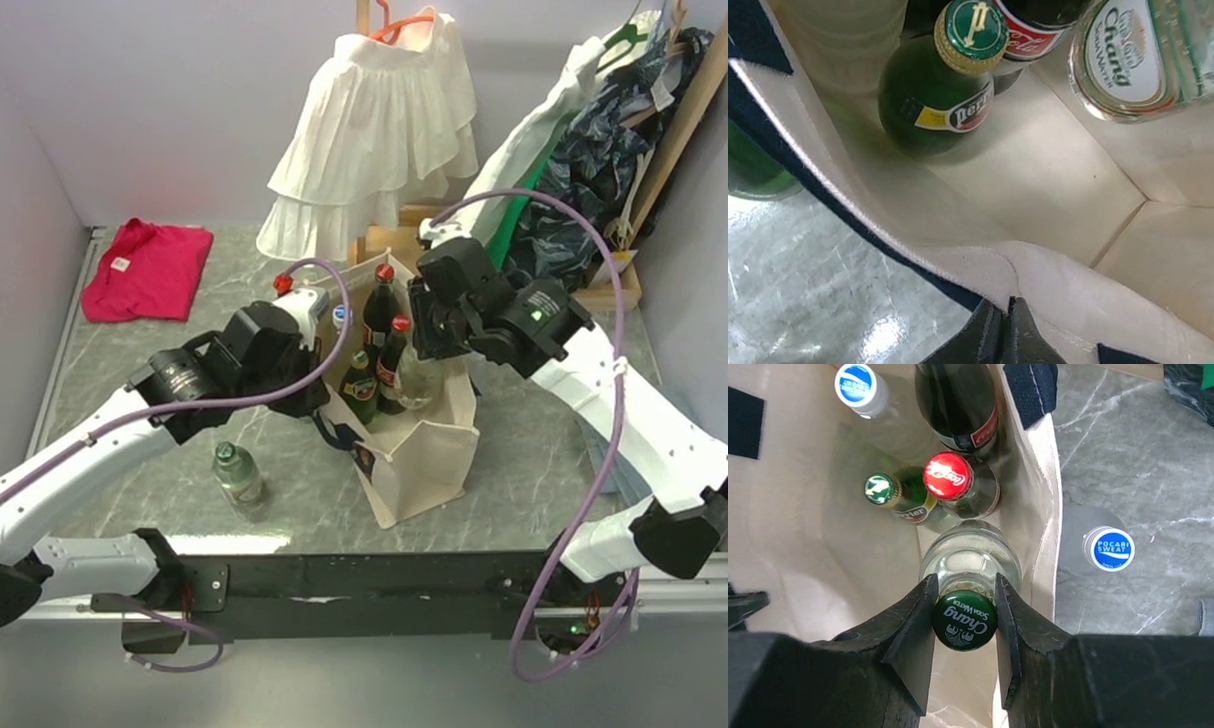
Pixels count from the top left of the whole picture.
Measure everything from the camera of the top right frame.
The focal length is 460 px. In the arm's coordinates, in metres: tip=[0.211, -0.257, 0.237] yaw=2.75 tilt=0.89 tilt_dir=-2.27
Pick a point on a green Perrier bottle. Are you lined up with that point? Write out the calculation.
Green Perrier bottle: at (940, 77)
Where the gripper would land if it went straight down: (920, 260)
Error right in the picture ≈ -0.010 m (as if seen from straight overhead; perspective puts the point's pixel right of the landing spot)
Error up in the picture ≈ 0.094 m
Picture right, in the arm's axes = (cos(yaw), sin(yaw)) = (cos(2.75), sin(2.75)) = (-0.924, 0.382)
Picture up, in the arm's axes = (-sin(yaw), cos(yaw)) = (-0.382, -0.924)
Move = error right × picture right + error up × picture up = -0.010 × (-0.924, 0.382) + 0.094 × (-0.382, -0.924) = (-0.027, -0.091) m
New position = tip + move = (0.211, -0.257) + (-0.027, -0.091) = (0.184, -0.348) m
Length of the move = √((-0.027)² + (-0.091)²) = 0.095 m
Lined up (within 0.02 m)? 0.095 ≥ 0.02, so no
